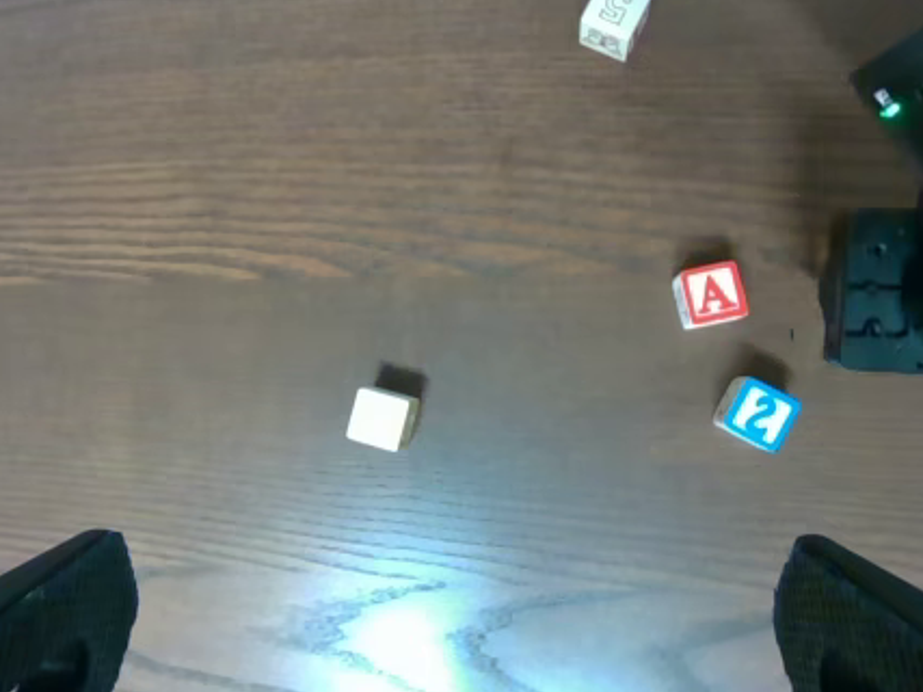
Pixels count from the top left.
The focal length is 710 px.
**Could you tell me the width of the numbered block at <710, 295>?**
0.04 m.

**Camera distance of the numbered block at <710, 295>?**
0.37 m.

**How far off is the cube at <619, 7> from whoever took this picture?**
0.39 m.

